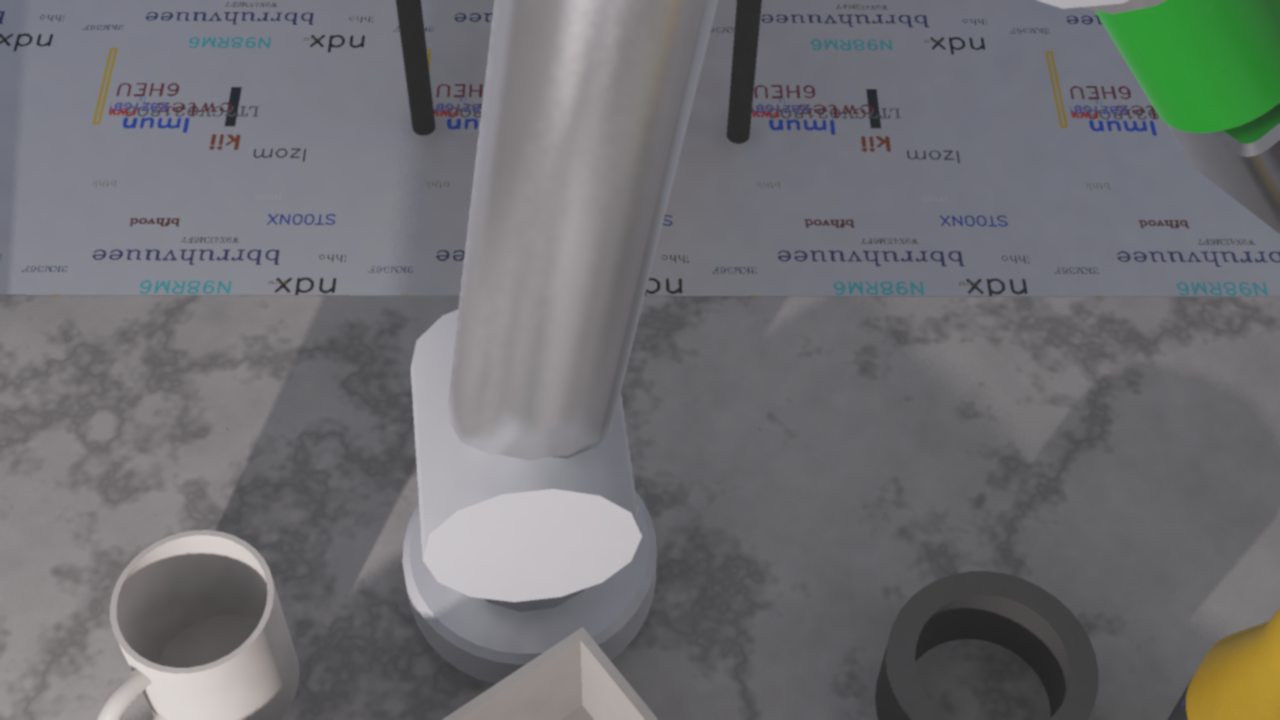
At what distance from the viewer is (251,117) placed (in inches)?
84.91

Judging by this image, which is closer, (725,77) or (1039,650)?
(1039,650)

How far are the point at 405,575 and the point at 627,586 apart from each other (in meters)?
0.115

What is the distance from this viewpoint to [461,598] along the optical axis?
2.977 ft

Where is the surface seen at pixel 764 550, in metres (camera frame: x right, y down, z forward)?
(0.068, 0.104, 0.966)

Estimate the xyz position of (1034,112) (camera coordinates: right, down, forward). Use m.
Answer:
(0.483, -0.303, 2.179)

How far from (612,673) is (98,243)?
137.2 cm

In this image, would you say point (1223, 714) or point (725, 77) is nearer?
point (1223, 714)

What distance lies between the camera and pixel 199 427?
1009 mm

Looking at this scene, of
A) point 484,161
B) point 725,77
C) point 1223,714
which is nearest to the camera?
point 484,161

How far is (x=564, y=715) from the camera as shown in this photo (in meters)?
0.903

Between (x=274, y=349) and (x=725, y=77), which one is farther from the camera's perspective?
(x=725, y=77)

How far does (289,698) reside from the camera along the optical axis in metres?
0.904

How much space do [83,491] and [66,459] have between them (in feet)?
0.081

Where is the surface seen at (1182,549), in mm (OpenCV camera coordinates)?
(296, 103, 970)

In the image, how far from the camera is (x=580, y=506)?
796 millimetres

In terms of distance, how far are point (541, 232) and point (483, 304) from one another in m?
0.064

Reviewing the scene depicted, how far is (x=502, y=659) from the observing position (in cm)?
89.1

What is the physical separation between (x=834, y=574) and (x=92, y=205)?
4.495ft

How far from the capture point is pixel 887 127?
216.1 centimetres

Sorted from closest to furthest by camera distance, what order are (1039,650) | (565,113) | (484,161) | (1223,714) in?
1. (565,113)
2. (484,161)
3. (1223,714)
4. (1039,650)

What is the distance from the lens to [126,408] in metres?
1.016

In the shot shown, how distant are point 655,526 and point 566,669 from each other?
0.436ft
